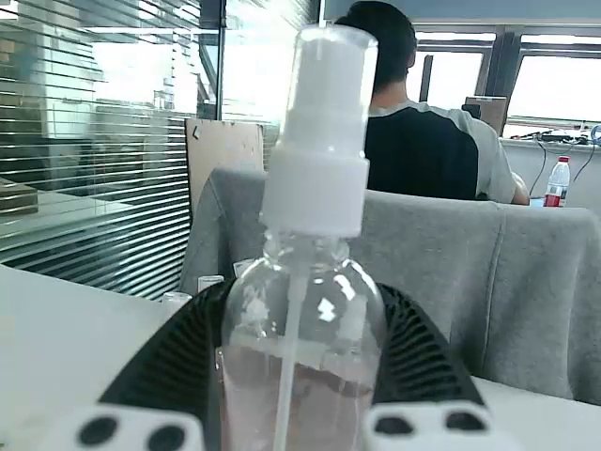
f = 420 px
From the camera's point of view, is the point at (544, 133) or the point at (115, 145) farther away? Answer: the point at (544, 133)
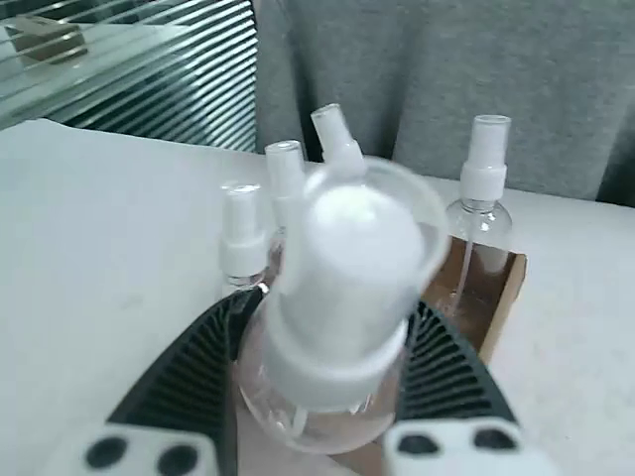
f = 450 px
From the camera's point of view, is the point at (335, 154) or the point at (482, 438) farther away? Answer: the point at (335, 154)
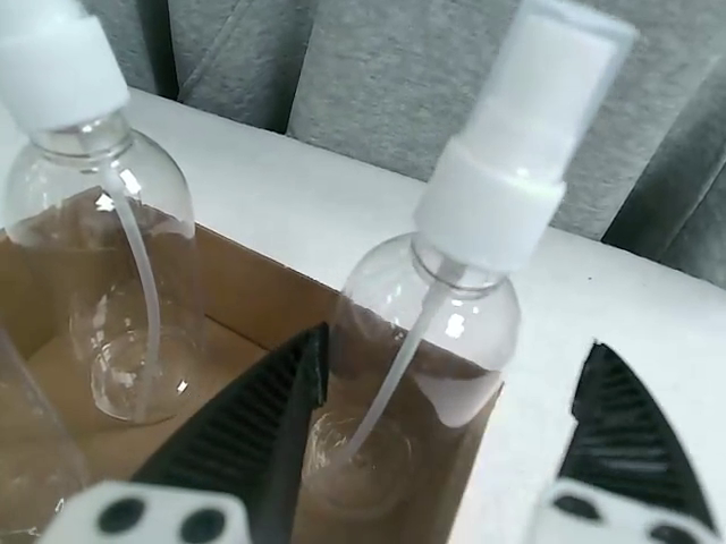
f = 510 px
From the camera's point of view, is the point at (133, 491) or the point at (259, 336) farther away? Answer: the point at (259, 336)
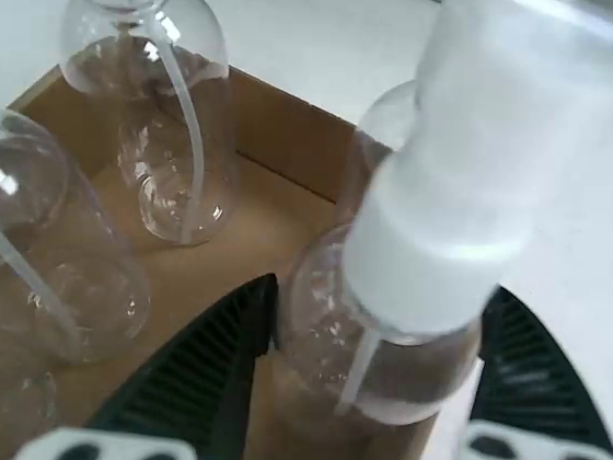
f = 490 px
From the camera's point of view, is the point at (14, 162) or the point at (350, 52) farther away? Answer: the point at (350, 52)
